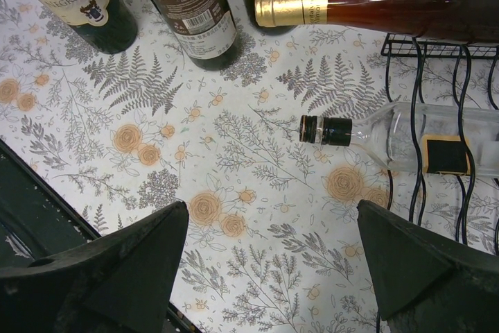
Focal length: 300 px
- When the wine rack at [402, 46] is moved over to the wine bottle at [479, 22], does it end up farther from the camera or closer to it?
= closer
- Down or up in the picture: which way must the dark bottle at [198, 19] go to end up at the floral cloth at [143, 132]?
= down
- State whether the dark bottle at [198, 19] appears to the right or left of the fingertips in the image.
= left
